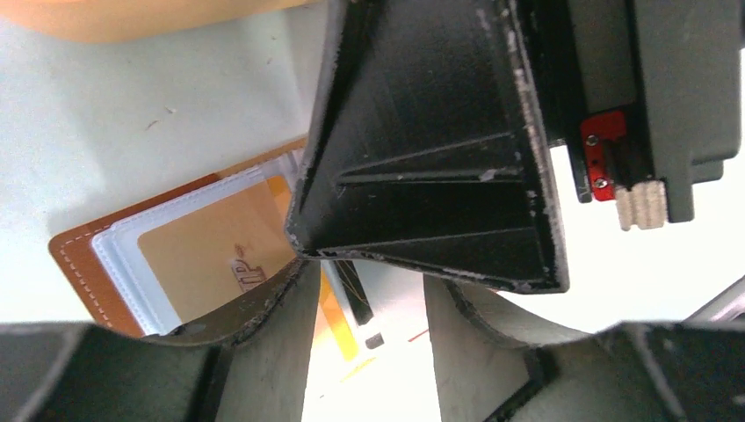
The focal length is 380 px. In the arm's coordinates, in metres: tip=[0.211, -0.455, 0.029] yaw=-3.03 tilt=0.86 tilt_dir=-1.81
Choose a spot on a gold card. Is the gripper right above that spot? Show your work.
Gold card: at (213, 252)
Spot straight below the gripper: (355, 249)
Offset right in the picture ~ -0.058 m
Offset up in the picture ~ 0.004 m
Picture right, in the arm's axes = (cos(yaw), sin(yaw)) = (cos(-3.03), sin(-3.03)) = (-0.994, -0.111)
Picture up, in the arm's axes = (-sin(yaw), cos(yaw)) = (0.111, -0.994)
Move = offset right * picture right + offset up * picture up = -0.058 * (-0.994, -0.111) + 0.004 * (0.111, -0.994) = (0.058, 0.002) m
New position = tip + move = (0.211, -0.455) + (0.058, 0.002) = (0.269, -0.453) m
Distance to move = sqrt(0.058**2 + 0.002**2) = 0.058 m
Lined up (within 0.02 m)? 0.058 >= 0.02, so no
